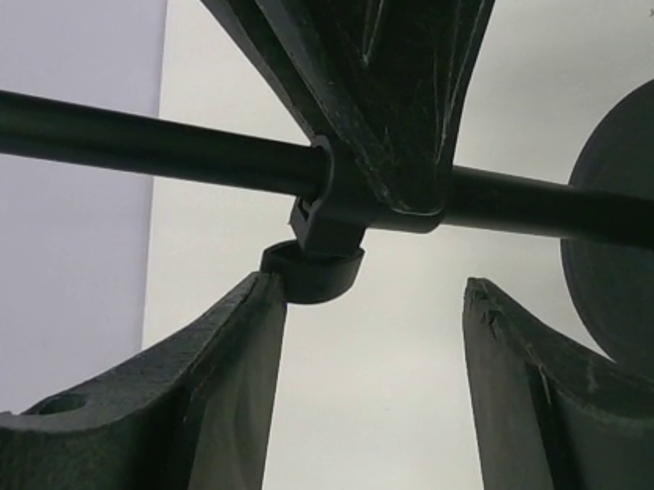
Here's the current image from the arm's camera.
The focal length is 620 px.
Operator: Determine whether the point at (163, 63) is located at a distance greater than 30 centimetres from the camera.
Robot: yes
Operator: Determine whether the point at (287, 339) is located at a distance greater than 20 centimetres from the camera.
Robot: yes
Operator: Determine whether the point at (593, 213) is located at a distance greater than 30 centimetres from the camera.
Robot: no
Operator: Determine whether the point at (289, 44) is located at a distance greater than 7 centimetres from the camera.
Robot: yes
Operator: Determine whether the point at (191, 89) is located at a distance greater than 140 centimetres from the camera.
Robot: no
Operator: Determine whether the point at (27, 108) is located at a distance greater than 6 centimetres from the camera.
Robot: yes
